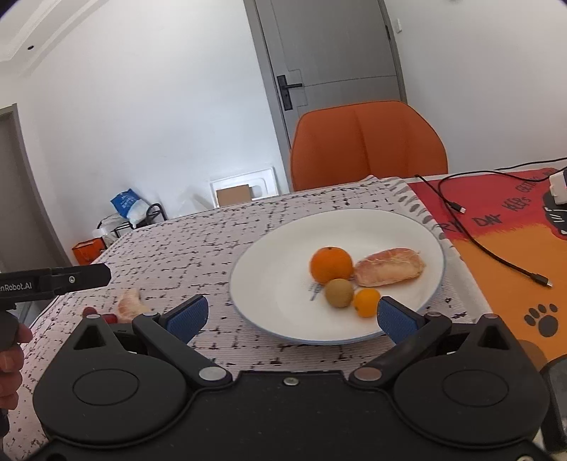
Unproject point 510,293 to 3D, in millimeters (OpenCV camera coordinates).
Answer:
(219, 59, 192)

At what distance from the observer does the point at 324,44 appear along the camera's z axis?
1.344 metres

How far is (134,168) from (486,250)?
7.248 ft

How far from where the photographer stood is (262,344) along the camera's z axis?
0.720 feet

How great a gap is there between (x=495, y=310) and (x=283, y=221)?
33.0cm

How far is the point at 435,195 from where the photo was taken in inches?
15.97

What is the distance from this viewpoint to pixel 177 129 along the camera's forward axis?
1659 mm

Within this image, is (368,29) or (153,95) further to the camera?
(153,95)

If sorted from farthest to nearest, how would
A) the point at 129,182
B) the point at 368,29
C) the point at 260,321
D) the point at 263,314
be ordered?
1. the point at 129,182
2. the point at 368,29
3. the point at 263,314
4. the point at 260,321

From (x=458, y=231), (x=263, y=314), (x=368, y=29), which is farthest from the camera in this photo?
(x=368, y=29)

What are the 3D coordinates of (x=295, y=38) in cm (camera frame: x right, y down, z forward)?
(2.5, -122.9, 133.6)

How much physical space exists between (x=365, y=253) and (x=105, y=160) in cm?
229.8

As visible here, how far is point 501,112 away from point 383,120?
451 mm

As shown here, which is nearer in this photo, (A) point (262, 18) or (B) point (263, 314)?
(B) point (263, 314)

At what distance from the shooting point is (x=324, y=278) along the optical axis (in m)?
0.251

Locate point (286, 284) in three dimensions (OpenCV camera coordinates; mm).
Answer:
(-5, 54, 278)

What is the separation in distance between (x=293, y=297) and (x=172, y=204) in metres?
1.927

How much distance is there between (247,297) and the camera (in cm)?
23.9

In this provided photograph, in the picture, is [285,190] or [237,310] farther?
[285,190]

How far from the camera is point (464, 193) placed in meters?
0.397

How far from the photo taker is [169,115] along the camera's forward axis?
161.0 centimetres

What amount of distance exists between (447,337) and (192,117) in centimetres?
190.4

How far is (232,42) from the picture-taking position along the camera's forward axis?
1.361 metres
